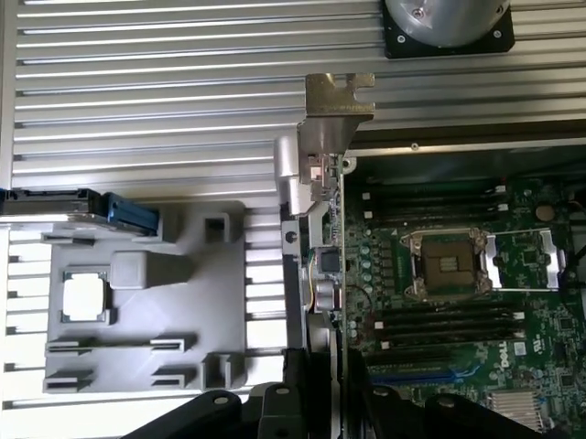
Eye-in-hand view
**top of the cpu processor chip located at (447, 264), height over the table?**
Its top is 2.3 cm up.

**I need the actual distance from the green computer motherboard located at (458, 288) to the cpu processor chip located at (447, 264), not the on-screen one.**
It's about 2.8 cm.

